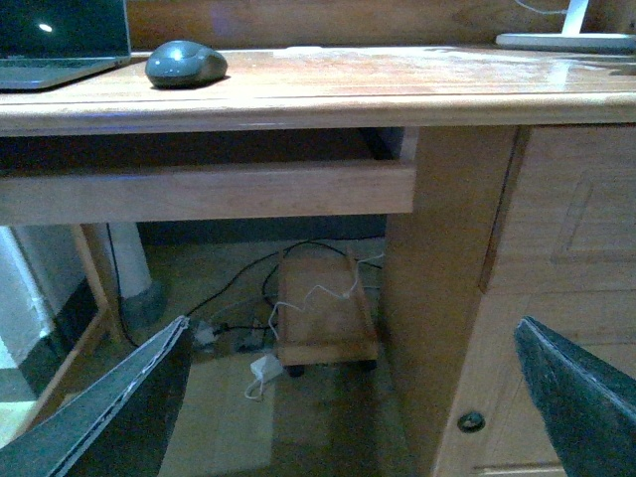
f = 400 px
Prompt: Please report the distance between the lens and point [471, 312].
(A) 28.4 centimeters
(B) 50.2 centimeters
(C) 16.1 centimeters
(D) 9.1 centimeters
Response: B

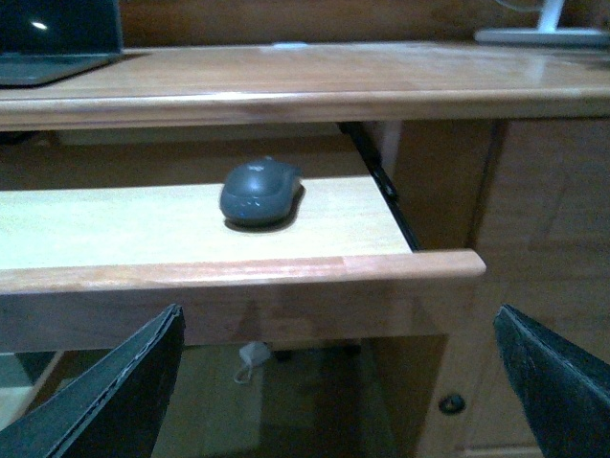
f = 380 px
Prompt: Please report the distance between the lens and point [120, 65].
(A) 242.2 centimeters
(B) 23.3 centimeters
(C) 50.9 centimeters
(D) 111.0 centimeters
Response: C

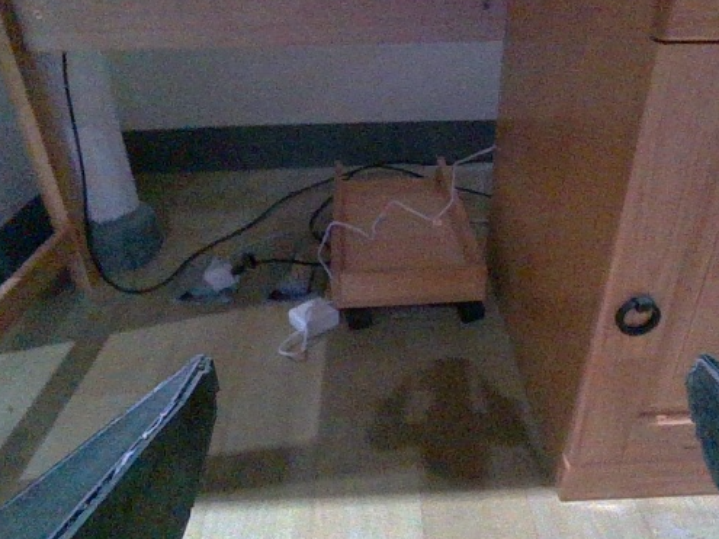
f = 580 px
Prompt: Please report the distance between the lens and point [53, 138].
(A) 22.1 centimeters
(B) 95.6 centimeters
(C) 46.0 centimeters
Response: B

